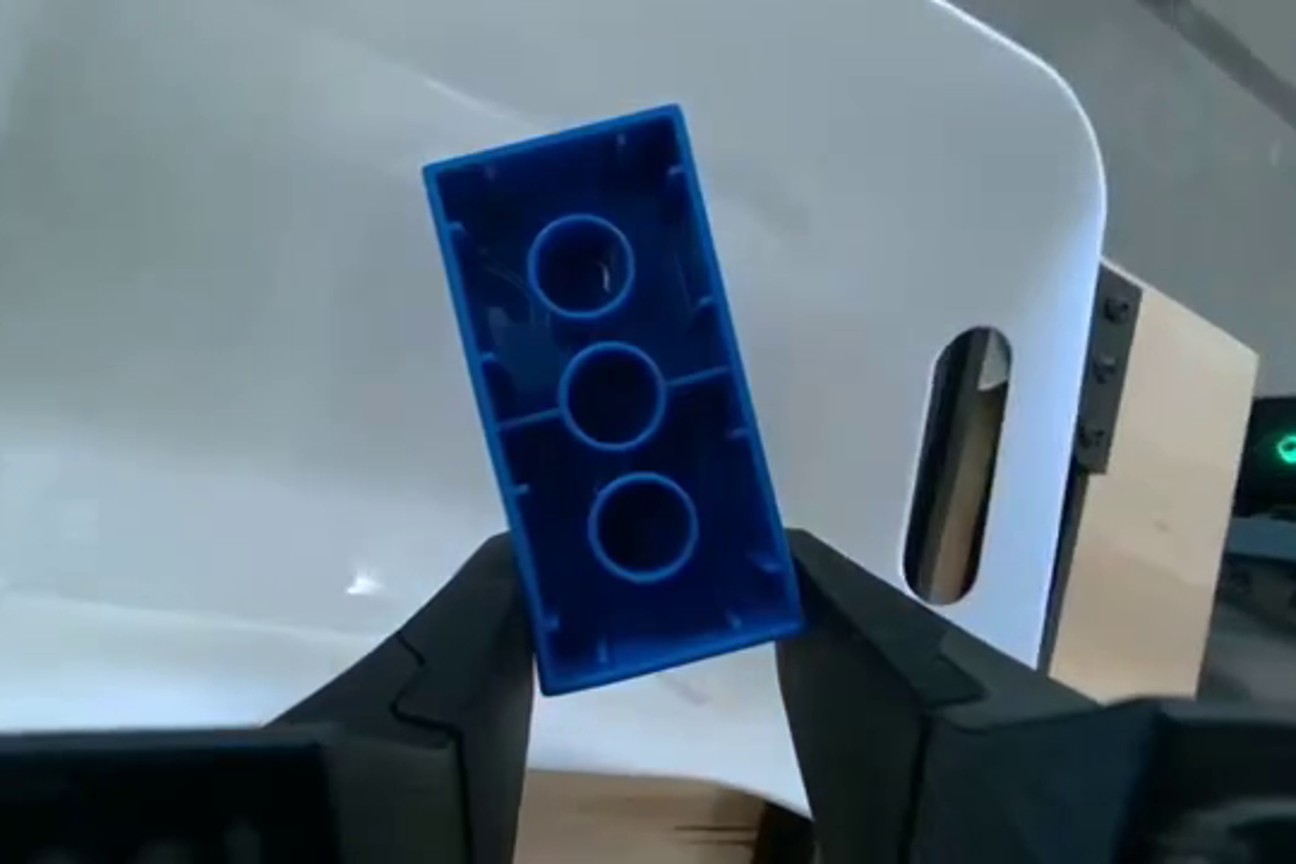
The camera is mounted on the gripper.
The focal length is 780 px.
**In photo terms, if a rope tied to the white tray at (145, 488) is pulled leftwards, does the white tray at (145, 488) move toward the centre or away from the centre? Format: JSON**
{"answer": "away from the centre"}

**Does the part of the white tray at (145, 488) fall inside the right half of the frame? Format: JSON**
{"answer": "no"}

